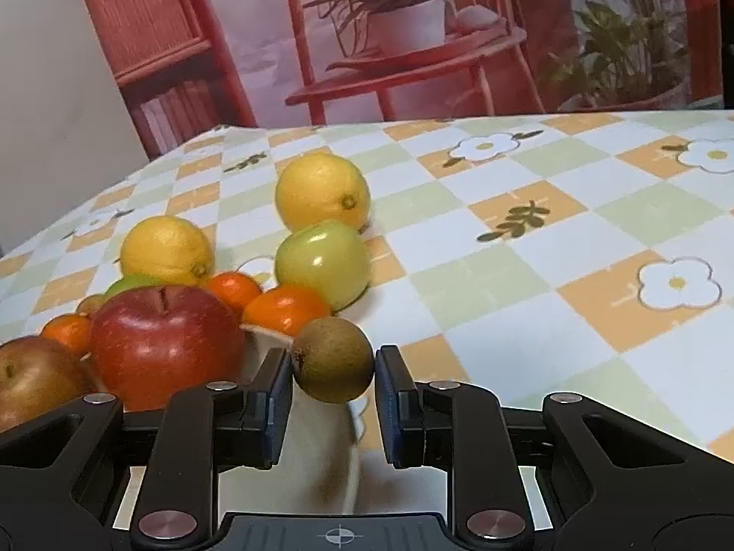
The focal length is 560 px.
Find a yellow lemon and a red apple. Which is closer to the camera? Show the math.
Yellow lemon: pixel (319, 188), depth ≈ 32.6 cm
Red apple: pixel (161, 340), depth ≈ 19.9 cm
Depths: 19.9 < 32.6
Answer: red apple
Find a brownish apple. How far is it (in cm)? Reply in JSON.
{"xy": [28, 377], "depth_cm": 19.9}
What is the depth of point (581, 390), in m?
0.185
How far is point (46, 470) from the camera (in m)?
0.064
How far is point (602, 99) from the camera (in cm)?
103.6
